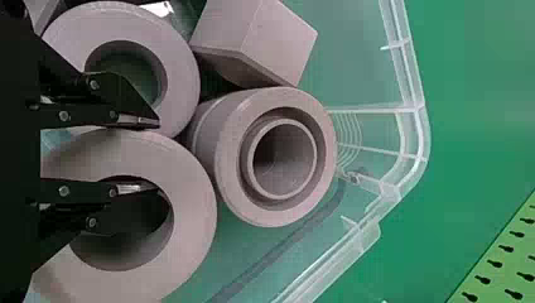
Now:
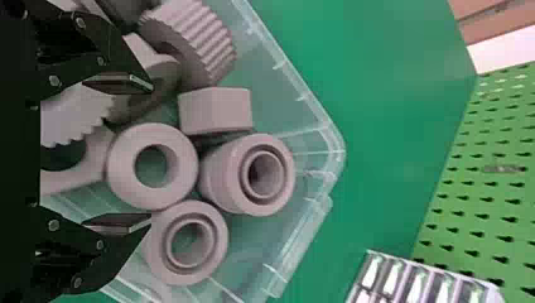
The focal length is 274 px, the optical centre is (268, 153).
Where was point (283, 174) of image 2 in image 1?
[314, 168]
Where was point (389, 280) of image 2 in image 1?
out of view
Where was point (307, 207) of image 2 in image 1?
[339, 233]
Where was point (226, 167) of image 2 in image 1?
[224, 124]
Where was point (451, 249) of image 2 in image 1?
out of view
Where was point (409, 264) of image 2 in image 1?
out of view
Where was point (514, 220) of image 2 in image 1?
out of view
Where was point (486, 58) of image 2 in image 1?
out of view
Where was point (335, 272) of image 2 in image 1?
out of view
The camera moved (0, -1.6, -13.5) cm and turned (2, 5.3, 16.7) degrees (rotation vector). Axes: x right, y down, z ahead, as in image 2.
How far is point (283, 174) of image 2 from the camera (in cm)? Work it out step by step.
Same point in image 1: (314, 168)
Lens distortion: small
With the camera's turn undone = (314, 168) rotated by (-2, -5.3, -16.7) degrees = (292, 167)
Disparity in x = 292 − 283 = 9 px, too small to triangulate
Estimated depth ≈ 34.4 cm
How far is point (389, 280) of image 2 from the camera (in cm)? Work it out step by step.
Same point in image 1: out of view, so can't triangulate
Estimated depth ≈ 50.7 cm
